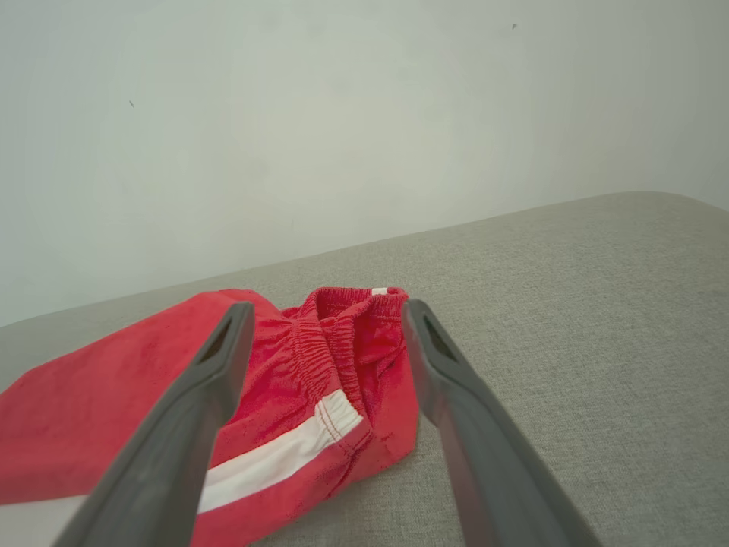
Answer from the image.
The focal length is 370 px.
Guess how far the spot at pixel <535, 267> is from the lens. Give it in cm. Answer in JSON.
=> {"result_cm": 33}
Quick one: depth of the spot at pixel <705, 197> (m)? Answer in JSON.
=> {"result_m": 0.63}
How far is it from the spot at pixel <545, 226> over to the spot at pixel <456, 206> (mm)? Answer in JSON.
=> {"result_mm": 241}
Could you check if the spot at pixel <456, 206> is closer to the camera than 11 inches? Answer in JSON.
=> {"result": false}
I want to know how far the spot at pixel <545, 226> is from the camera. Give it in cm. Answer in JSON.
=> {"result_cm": 41}
